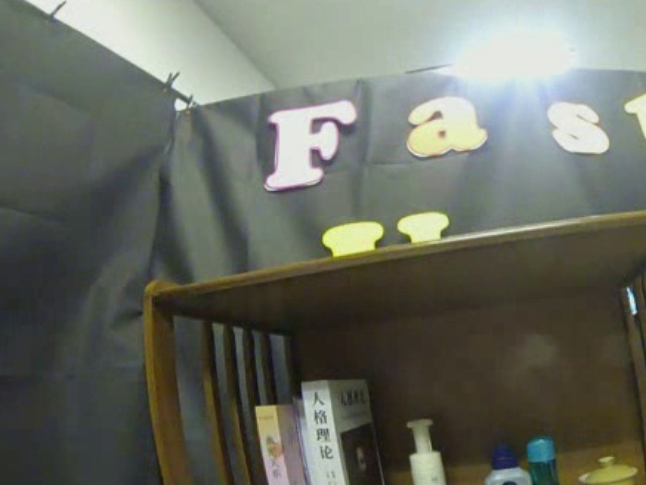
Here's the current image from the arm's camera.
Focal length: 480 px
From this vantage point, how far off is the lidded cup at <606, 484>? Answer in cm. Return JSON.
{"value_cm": 46.0}
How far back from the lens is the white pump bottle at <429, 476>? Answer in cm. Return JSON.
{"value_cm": 55.2}
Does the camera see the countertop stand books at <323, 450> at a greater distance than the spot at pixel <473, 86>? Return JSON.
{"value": false}
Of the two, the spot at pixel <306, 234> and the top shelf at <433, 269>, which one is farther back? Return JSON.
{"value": "spot at pixel <306, 234>"}
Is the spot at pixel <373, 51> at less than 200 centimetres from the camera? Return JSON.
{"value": false}
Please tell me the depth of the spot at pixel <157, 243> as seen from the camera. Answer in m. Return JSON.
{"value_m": 1.339}
